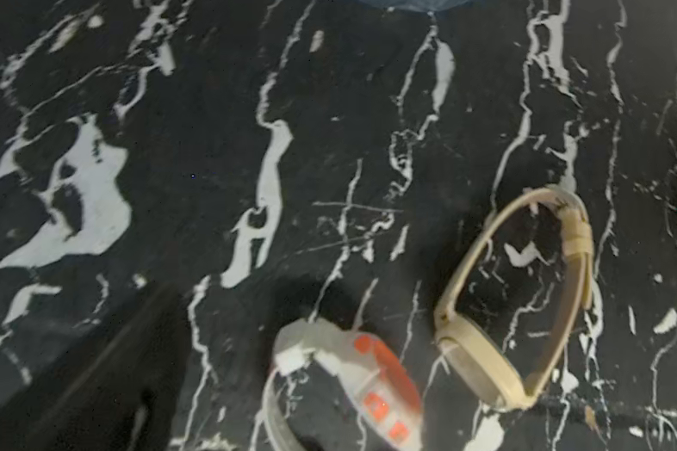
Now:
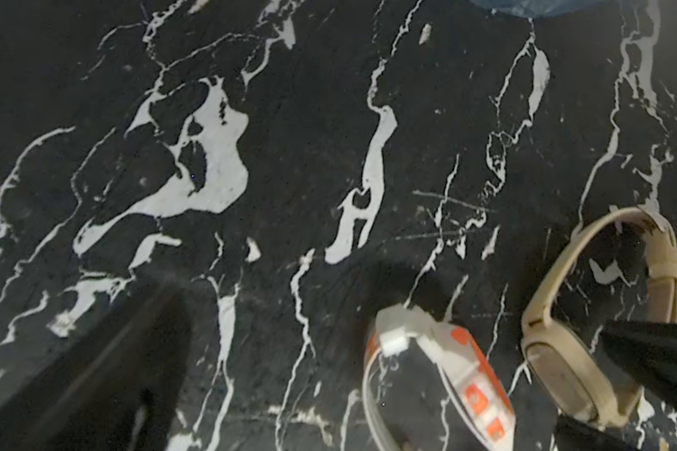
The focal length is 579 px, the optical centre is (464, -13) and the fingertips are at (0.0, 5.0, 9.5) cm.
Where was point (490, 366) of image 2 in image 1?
[402, 367]
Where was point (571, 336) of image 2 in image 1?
[476, 327]
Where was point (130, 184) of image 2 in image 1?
out of view
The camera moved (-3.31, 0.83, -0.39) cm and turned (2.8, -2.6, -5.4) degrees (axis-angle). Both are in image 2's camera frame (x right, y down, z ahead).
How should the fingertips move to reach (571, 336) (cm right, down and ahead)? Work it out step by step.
Same point in image 1: (476, 327)
Lens distortion: small
Without the rotation = (476, 327) rotated by (-2.8, 2.6, 5.4) degrees = (469, 367)
Shift in x = 469 − 571 = -102 px
Pixels from centre = 469 − 464 = 5 px
Depth = (focal length × move right − pixels from centre × move ahead) ÷ shift = (579 × (-3.31) − 5 × (-0.39)) ÷ (-102) = (-1916.49 − (-1.95)) ÷ (-102) = -1914.54 ÷ (-102) = 18.8 cm
Right of the camera ≈ 3.5 cm
Down from the camera ≈ 10.7 cm
From the fingertips = (right, down, depth) − fingertips = (3.5, 10.7, 18.8) − (0.0, 5.0, 9.5) = (3.5, 5.7, 9.3) cm
Would the fingertips close on that exact spot? no
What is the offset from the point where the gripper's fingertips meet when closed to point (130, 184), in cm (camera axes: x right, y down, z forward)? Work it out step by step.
Same point in image 1: out of view, so can't triangulate
Estimated depth ≈ 17.4 cm
Right of the camera ≈ -10.0 cm
Down from the camera ≈ 5.6 cm
From the fingertips = (right, down, depth) − fingertips = (-10.0, 5.6, 17.4) − (0.0, 5.0, 9.5) = (-10.0, 0.6, 7.9) cm
Would the fingertips close on that exact spot? no
